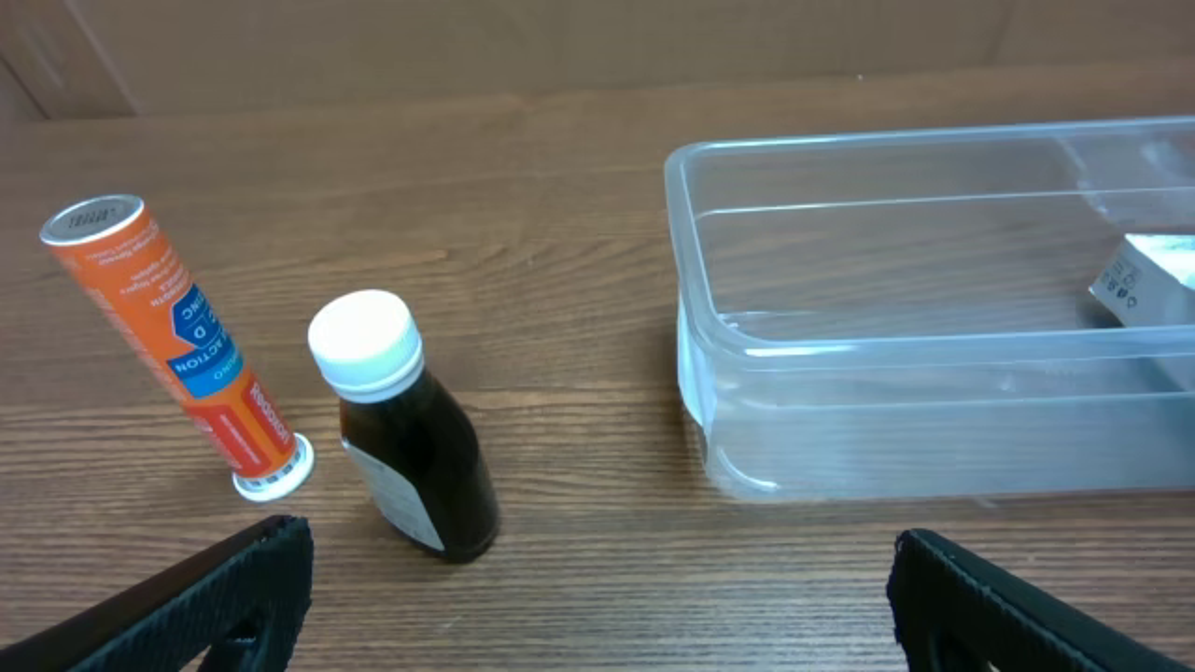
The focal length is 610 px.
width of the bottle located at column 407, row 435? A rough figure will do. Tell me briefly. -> About 4 centimetres.
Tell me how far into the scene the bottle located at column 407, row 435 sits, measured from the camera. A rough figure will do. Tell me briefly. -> 19 centimetres or so.
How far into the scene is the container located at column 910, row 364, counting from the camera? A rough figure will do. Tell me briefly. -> It's roughly 18 centimetres from the lens.
